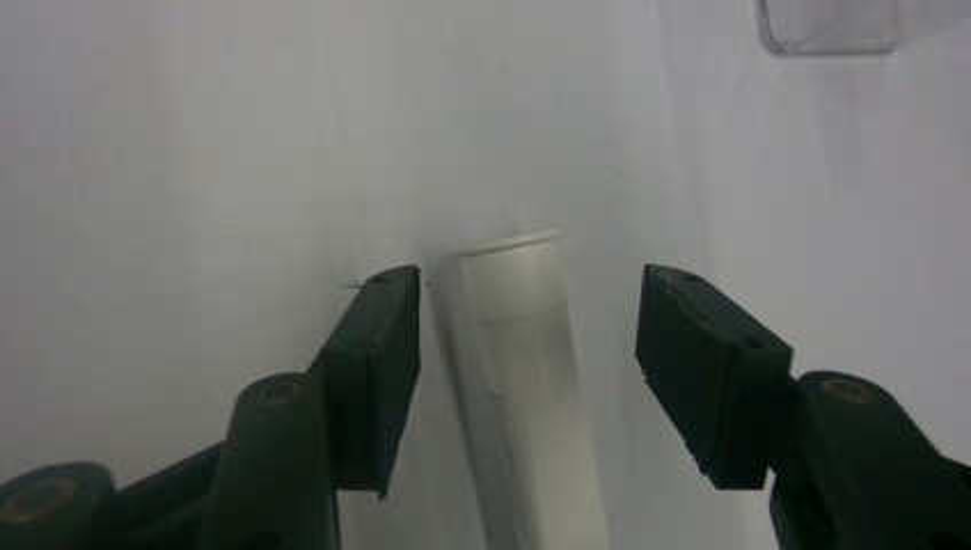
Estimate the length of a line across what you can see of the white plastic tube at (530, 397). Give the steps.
Physical span ≈ 2.1 cm
Opposite edges: (492, 404), (580, 389)
Span in pixels = sqrt((580 - 492)^2 + (404 - 389)^2) = 89 px
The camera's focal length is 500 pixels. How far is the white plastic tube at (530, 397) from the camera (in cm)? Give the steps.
Distance from the camera = focal length * physical span / span in pixels = 500 * 2.1 / 89 = 11.8 cm
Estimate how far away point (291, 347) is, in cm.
12.4
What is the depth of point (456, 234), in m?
0.13
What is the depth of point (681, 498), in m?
0.15
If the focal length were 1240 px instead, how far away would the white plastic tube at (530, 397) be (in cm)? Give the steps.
Distance from the camera = focal length * physical span / span in pixels = 1240 * 2.1 / 89 = 29.3 cm
